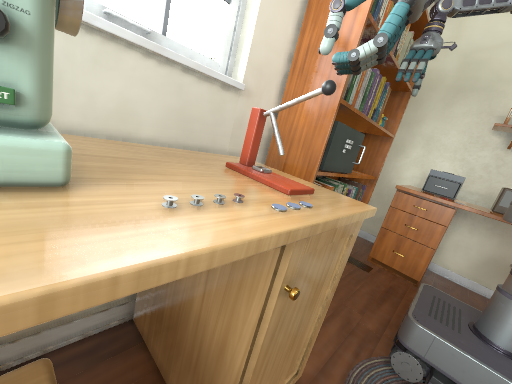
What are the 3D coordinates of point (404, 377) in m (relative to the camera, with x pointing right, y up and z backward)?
(0.658, -0.821, -1.018)

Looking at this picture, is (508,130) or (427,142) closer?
(508,130)

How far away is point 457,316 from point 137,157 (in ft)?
5.07

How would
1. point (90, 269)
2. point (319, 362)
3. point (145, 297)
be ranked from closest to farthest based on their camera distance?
point (90, 269) → point (145, 297) → point (319, 362)

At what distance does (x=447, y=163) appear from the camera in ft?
7.28

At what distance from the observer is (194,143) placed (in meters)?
0.92

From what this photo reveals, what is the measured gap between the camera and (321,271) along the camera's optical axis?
63.7cm

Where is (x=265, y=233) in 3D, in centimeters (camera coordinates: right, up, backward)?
(1.3, -5.8, -32.3)

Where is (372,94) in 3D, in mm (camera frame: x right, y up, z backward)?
(636, 532, -1254)

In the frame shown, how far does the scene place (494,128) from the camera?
193.8 cm

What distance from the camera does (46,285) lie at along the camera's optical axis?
154 mm

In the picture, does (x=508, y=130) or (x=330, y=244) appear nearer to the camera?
(x=330, y=244)

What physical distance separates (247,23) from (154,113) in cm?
55.9

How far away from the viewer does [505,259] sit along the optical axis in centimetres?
197.3

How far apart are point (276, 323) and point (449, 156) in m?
2.56

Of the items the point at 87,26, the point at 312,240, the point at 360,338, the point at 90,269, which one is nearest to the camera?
the point at 90,269

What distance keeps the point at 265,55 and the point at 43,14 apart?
898mm

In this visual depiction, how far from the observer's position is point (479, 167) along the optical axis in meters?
2.07

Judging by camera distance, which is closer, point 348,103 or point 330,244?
point 330,244

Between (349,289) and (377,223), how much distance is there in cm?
130.7

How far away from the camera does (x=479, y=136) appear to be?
6.783 ft

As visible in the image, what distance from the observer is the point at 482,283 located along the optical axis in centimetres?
207.1

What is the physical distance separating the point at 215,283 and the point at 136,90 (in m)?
0.62
